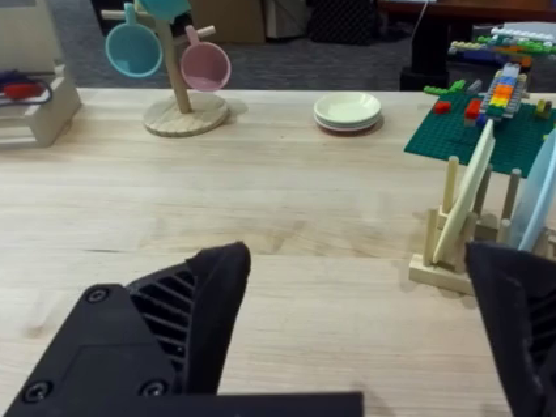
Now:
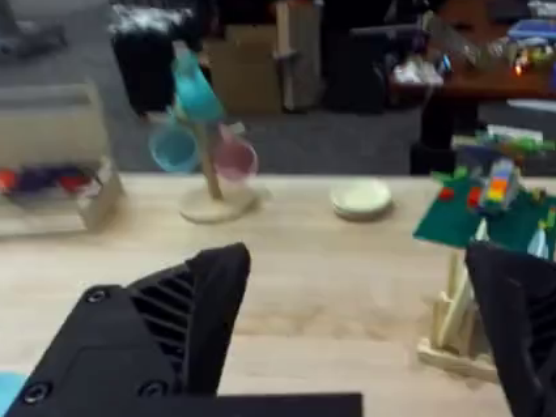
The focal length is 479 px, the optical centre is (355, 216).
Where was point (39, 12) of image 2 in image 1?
out of view
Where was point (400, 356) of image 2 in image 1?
[390, 273]
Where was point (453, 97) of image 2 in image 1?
[448, 16]
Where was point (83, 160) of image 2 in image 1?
[33, 70]
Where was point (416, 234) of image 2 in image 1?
[408, 149]
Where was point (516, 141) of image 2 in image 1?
[523, 42]
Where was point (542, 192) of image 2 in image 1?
[547, 105]
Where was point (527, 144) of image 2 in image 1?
[536, 46]
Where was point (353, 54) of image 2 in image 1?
out of view
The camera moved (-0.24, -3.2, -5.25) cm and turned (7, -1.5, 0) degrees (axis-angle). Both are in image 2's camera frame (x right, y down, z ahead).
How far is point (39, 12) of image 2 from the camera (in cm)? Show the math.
Same point in image 1: out of view, so can't triangulate
Depth by eye ≈ 571.5 cm
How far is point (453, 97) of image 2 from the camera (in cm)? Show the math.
Same point in image 1: (448, 16)
Lens distortion: small
With the camera's turn undone = (448, 16) rotated by (-7, 1.5, 0) degrees = (457, 81)
Disparity in y = 81 - 97 = -16 px
Pixels from centre = 81 - 216 = -135 px
Depth = (focal length · move down - pixels from centre · move ahead) / disparity = (479 · (-3.2) - (-135) · (-5.25)) / (-16) = (-1532.8 - 708.75) / (-16) = -2241.55 / (-16) = 140.1 cm
